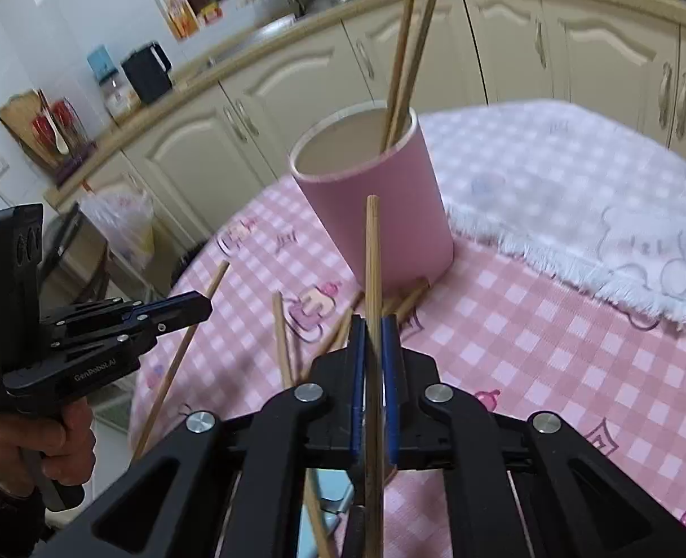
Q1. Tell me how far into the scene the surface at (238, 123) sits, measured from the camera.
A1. 1030 millimetres.

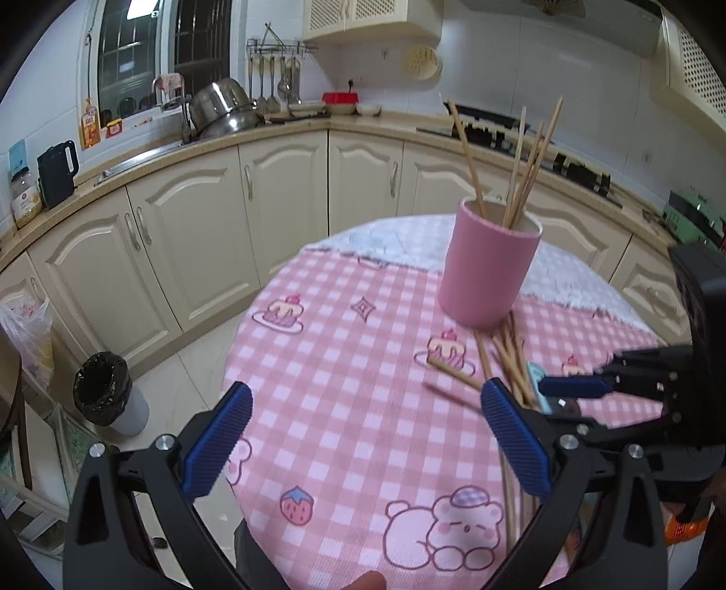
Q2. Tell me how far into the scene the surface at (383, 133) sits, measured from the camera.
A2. 899 millimetres.

